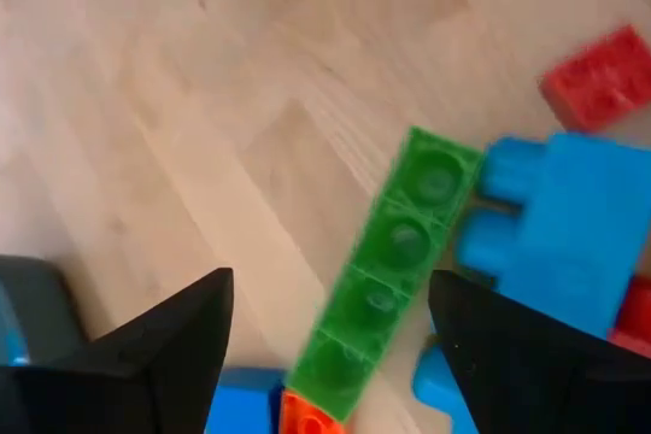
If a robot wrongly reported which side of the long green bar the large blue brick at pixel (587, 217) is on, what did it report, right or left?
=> Left
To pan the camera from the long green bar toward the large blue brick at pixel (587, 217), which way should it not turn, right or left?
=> Left
